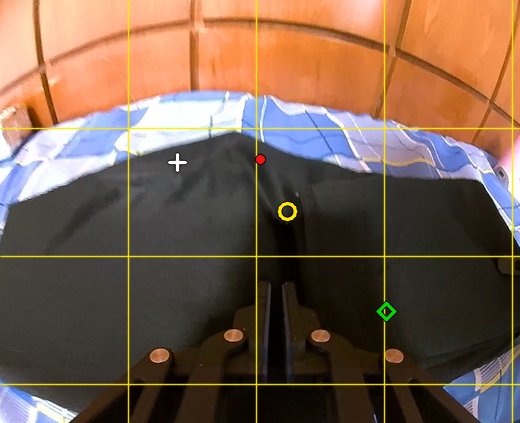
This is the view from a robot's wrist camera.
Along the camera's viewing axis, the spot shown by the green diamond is 109 millimetres out.
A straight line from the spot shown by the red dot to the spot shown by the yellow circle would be 54 millimetres long.
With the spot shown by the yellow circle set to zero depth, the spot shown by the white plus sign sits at 28 millimetres.
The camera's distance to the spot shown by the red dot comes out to 193 millimetres.
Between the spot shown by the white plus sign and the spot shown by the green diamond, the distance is 188 millimetres.
